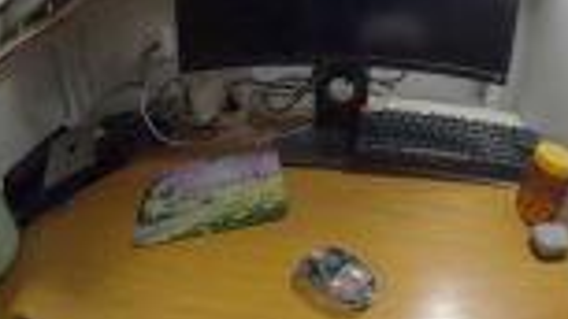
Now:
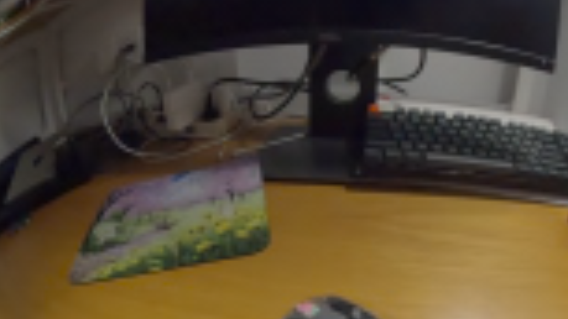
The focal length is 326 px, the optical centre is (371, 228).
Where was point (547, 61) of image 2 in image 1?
[500, 76]
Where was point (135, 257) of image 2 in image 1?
[188, 225]
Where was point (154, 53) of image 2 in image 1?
[187, 66]
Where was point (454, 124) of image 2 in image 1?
[427, 121]
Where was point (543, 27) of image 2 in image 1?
[499, 49]
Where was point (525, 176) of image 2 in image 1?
[480, 165]
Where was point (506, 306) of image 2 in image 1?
[449, 258]
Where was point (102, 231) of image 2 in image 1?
[153, 207]
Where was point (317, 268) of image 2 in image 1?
[322, 230]
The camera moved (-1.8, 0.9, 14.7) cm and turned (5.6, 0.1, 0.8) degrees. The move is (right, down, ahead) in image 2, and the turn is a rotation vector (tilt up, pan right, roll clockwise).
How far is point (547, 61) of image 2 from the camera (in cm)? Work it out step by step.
In image 1: (500, 76)
Lens distortion: too large to triangulate
Estimated depth ≈ 32.4 cm
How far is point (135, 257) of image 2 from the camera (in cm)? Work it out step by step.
In image 1: (188, 225)
Lens distortion: too large to triangulate
Estimated depth ≈ 28.3 cm
